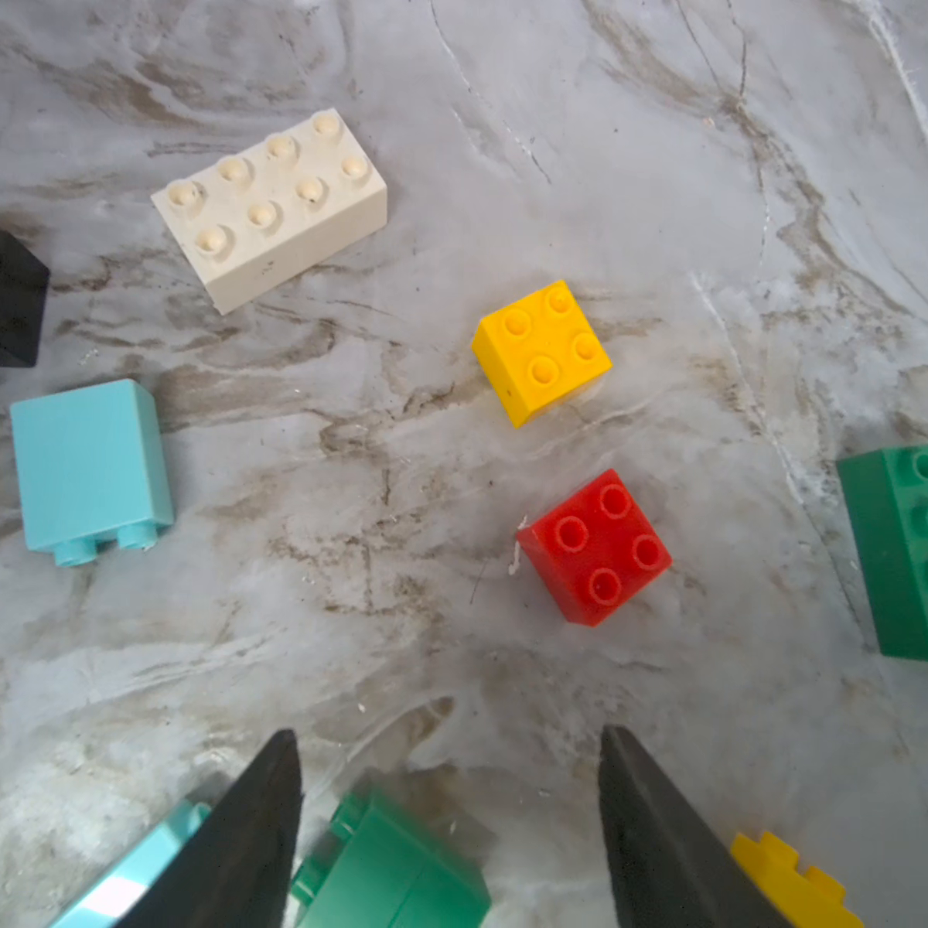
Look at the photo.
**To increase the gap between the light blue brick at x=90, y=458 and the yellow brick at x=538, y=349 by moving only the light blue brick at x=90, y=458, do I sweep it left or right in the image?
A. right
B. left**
B

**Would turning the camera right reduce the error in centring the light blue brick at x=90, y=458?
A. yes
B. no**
B

